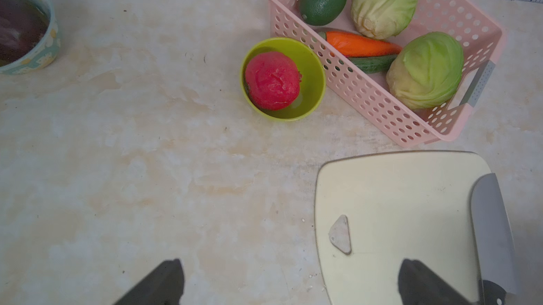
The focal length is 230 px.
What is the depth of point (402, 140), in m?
0.328
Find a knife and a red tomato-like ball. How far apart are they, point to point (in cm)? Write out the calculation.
Knife: pixel (492, 233), depth ≈ 33.4 cm
Red tomato-like ball: pixel (272, 75), depth ≈ 27.6 cm
Difference in the image plane ≈ 36.9 cm
Depth difference = 33.4 − 27.6 = 5.8 cm
Distance = √(difference in the image plane² + depth difference²) = √(36.9² + 5.8²) = 37.4 cm
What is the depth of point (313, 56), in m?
0.306
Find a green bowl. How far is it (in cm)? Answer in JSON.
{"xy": [312, 85], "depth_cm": 32.0}
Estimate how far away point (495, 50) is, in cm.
31.9
